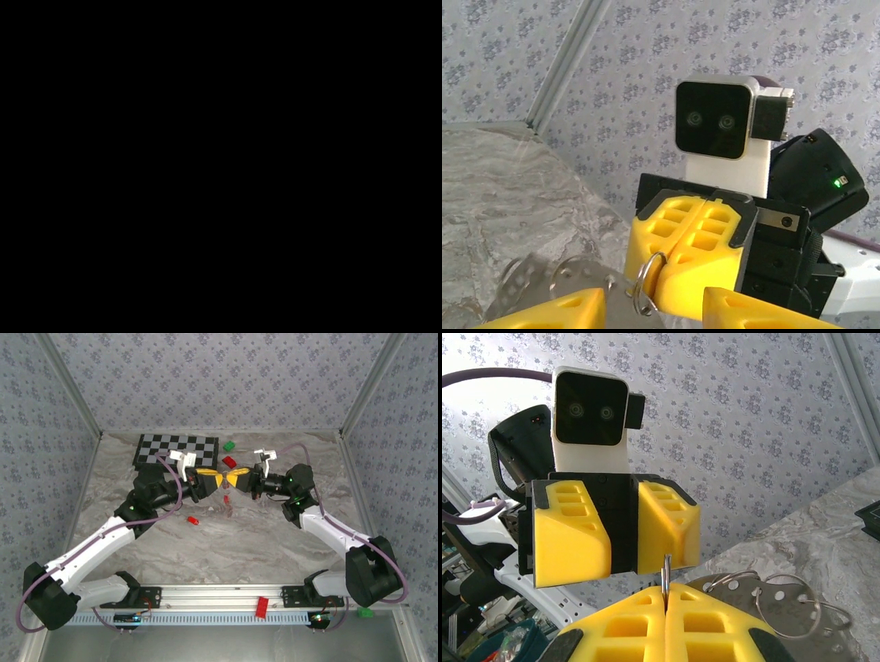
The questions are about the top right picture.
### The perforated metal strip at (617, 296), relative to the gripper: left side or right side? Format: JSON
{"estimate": "left"}

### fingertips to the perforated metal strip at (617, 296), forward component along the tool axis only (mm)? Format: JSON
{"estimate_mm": 13}

